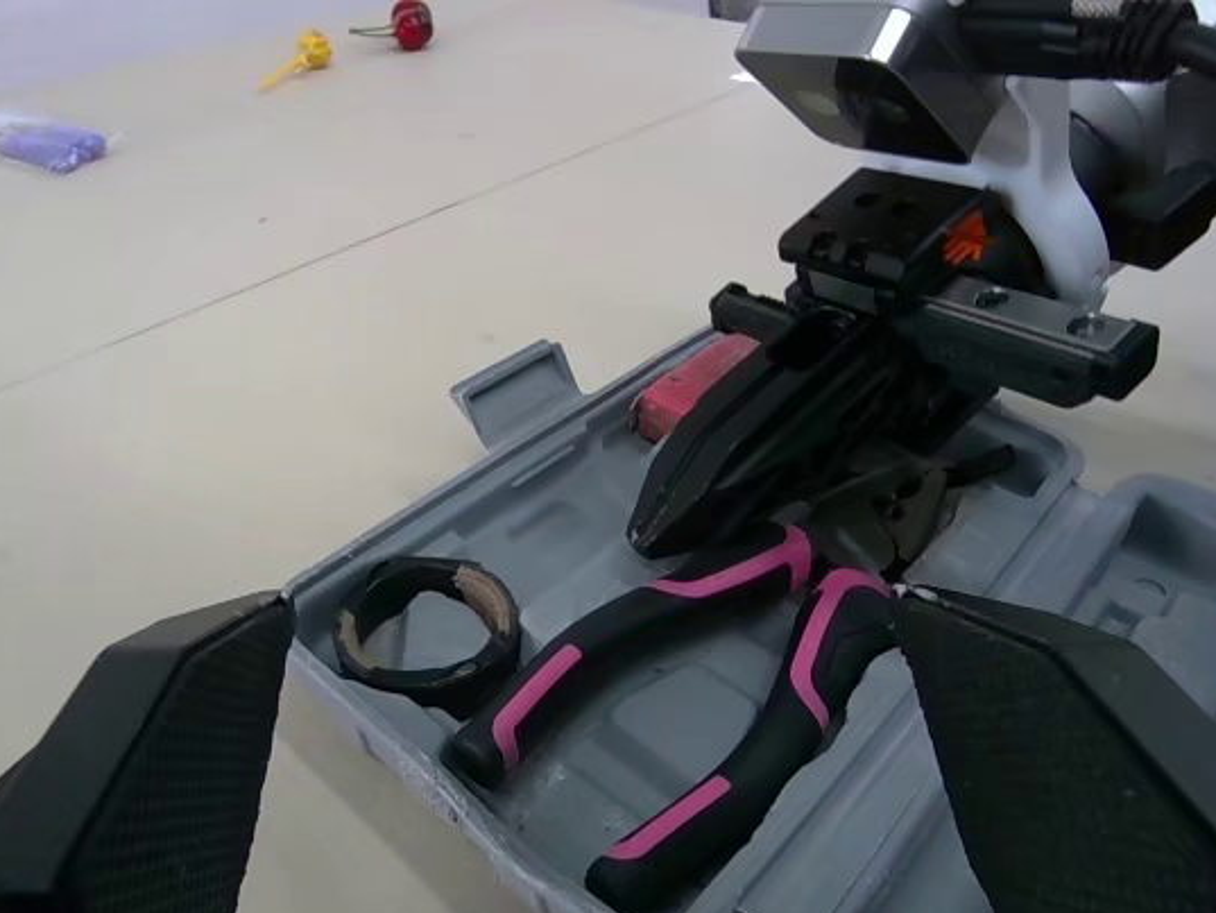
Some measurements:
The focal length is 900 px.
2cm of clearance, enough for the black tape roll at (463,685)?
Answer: no
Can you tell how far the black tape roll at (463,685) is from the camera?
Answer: around 19.3cm
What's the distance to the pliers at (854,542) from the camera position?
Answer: around 21.2cm
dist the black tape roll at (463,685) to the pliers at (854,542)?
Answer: around 9.9cm
